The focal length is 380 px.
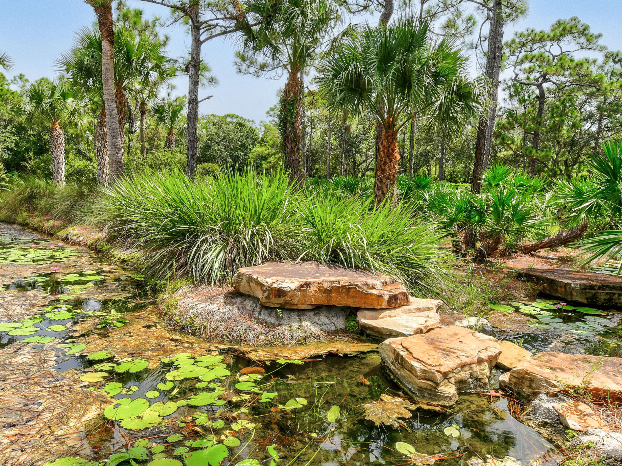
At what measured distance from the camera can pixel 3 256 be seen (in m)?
6.15

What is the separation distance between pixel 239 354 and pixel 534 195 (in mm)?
7152

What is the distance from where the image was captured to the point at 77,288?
4563 mm

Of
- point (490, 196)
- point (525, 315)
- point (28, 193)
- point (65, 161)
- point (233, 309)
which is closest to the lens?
point (233, 309)

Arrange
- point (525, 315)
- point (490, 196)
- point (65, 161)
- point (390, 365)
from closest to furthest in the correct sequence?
point (390, 365), point (525, 315), point (490, 196), point (65, 161)

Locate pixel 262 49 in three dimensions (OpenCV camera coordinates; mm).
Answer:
(-1348, -5011, 9896)

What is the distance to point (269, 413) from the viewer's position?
2278 mm

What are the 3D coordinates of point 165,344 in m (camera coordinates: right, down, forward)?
(-1.25, 0.94, 3.17)

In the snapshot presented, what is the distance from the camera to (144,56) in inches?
417

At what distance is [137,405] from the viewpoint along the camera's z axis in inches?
83.3

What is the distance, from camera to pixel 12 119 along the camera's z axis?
20.4m

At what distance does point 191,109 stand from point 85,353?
7723mm

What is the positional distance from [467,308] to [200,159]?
2731 cm

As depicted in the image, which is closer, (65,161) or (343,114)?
(343,114)

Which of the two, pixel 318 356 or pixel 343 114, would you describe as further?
pixel 343 114

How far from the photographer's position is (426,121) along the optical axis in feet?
24.0

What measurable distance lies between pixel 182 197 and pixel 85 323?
190cm

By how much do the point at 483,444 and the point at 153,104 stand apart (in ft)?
78.0

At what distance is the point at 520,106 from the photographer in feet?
63.6

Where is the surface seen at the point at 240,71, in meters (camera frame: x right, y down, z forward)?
(-2.72, -6.16, 13.83)

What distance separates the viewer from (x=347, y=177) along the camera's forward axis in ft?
47.2

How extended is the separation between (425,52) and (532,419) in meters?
6.17

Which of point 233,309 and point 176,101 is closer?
point 233,309
